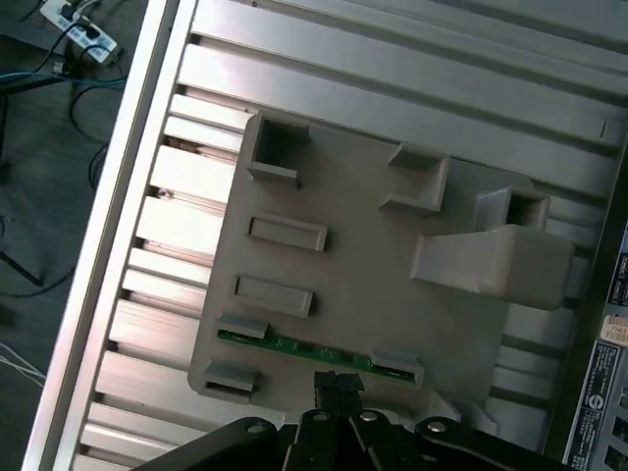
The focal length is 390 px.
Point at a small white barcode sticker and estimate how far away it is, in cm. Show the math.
Pixel: (613, 333)
Edges: (613, 342), (617, 316)
Span in pixels = √((617 - 613)² + (342 - 316)²) = 26 px
Actual span ≈ 1.8 cm
Depth = focal length · actual span / span in pixels = 390 · 1.8 / 26 = 27.0 cm
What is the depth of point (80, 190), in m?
1.12
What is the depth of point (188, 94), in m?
0.29
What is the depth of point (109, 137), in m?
1.12
